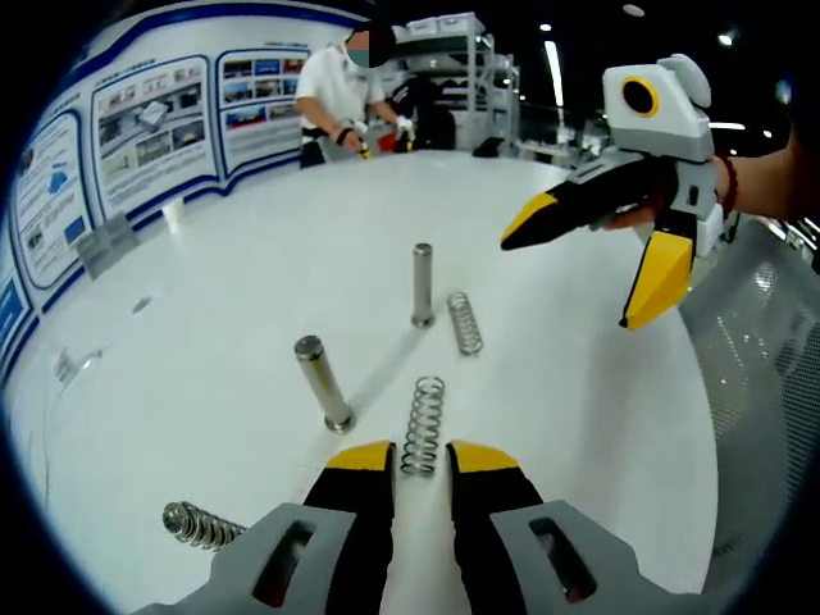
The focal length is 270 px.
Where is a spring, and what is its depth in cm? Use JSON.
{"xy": [428, 393], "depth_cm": 13.9}
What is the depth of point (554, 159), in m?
4.057
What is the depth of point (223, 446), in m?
0.112
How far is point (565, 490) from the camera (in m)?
0.096
